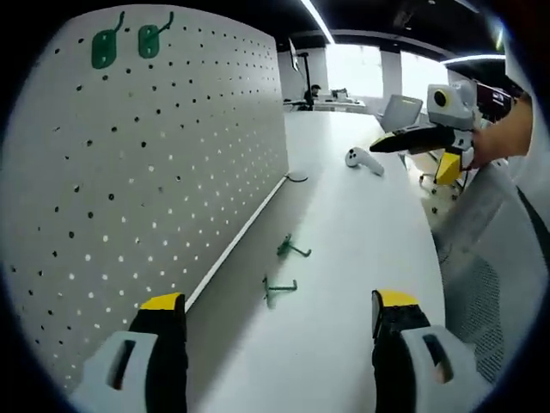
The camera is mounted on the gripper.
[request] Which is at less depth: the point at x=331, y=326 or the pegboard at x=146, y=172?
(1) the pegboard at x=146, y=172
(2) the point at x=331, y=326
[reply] 1
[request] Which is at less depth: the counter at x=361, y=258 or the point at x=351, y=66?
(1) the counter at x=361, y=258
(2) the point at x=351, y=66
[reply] 1
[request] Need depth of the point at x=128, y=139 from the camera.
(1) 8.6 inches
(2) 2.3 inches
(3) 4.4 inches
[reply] 3
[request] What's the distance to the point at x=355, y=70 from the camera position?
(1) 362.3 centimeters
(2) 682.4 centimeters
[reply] 1
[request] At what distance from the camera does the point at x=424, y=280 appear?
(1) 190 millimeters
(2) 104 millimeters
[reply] 1
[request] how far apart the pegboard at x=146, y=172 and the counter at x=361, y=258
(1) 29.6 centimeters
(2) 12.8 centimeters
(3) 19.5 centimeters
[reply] 1
